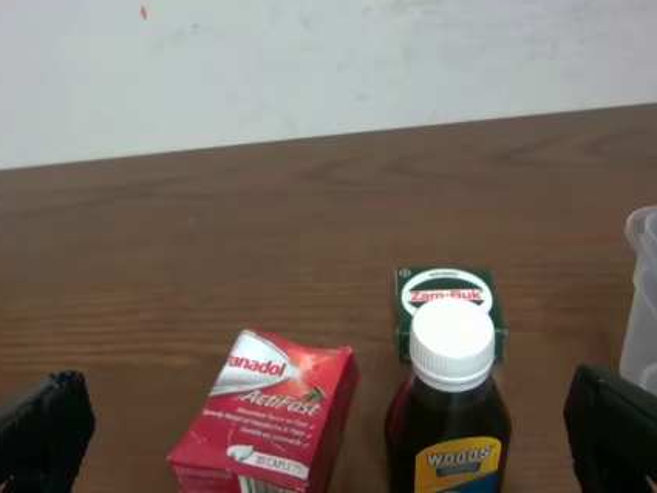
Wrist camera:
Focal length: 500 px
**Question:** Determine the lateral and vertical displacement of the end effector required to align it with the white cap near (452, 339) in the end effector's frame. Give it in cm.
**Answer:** In gripper coordinates, pointing the fingers straight at the white cap near (452, 339) calls for a shift of 4.9 centimeters right and 4.5 centimeters down.

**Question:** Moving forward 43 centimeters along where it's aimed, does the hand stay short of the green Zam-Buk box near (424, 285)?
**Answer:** no

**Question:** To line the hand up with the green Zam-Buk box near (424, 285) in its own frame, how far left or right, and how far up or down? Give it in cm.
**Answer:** The sideways and vertical offset from the gripper's axis to the green Zam-Buk box near (424, 285) is 7.1 centimeters right and 11.3 centimeters down.

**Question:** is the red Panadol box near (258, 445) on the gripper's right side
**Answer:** no

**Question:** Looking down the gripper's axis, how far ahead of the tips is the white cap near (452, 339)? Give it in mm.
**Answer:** Estimated 70 millimeters.

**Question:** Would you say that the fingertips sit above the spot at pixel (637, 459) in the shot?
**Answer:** Yes.

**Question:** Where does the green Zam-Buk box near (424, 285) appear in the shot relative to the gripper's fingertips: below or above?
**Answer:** The green Zam-Buk box near (424, 285) appears above the gripper's fingertips in the shot.

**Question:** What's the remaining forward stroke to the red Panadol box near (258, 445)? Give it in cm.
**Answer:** The red Panadol box near (258, 445) is 9.3 centimeters ahead.

